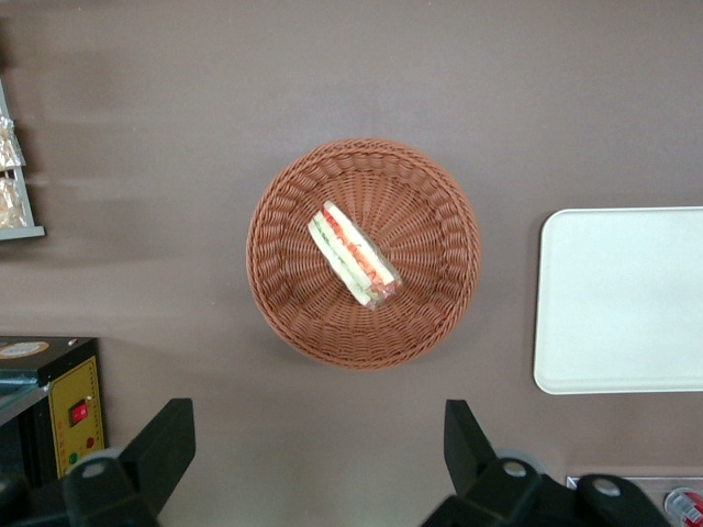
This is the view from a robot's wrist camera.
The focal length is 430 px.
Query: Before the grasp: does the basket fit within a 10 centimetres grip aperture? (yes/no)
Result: No
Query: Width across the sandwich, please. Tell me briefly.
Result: I'd estimate 5.5 centimetres.
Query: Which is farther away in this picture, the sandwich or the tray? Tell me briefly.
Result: The tray is more distant.
